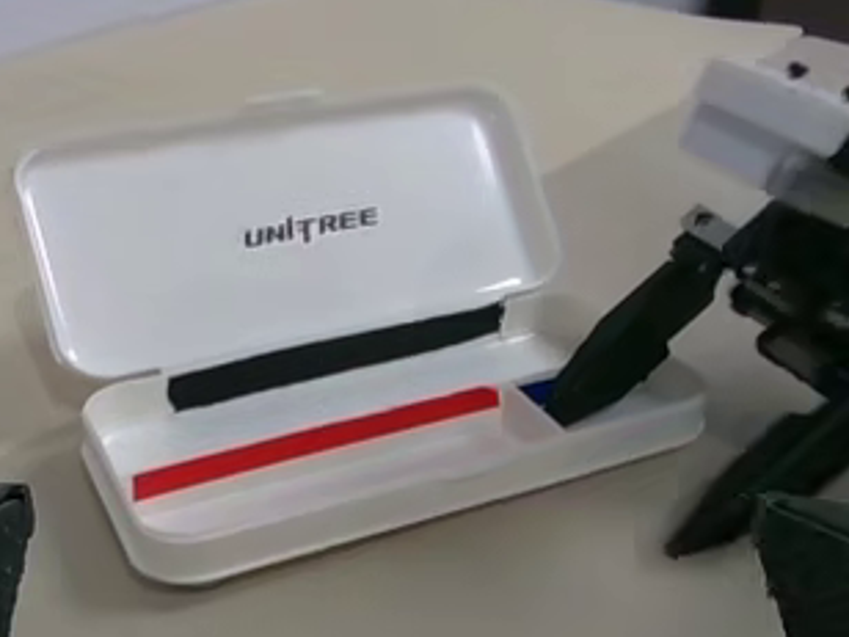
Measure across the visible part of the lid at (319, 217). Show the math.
True size ≈ 18.9 cm
Endpoints: (40, 273), (535, 174)
Size in pixels = √((535 − 40)² + (273 − 174)²) = 505 px
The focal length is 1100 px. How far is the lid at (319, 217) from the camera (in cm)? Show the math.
Depth = focal length × true size / size in pixels = 1100 × 18.9 / 505 = 41.2 cm
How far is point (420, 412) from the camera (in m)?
0.378
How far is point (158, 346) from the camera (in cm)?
37.0
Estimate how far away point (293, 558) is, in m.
0.313
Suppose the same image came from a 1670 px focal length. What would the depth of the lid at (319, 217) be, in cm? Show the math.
Depth = focal length × true size / size in pixels = 1670 × 18.9 / 505 = 62.5 cm
